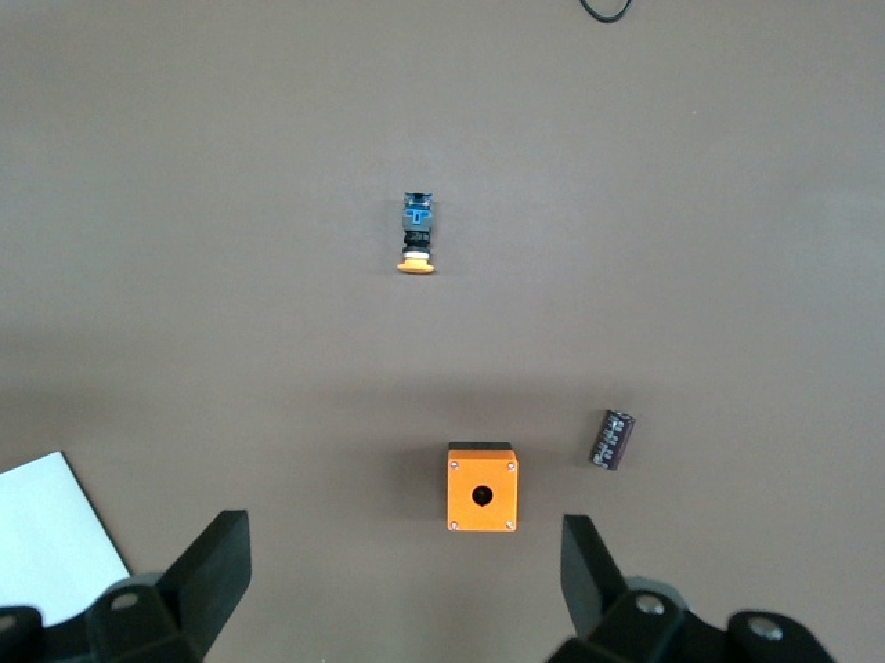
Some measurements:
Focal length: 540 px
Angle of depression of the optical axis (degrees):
84
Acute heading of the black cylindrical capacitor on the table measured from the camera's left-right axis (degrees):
71
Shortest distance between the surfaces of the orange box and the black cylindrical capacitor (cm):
9.2
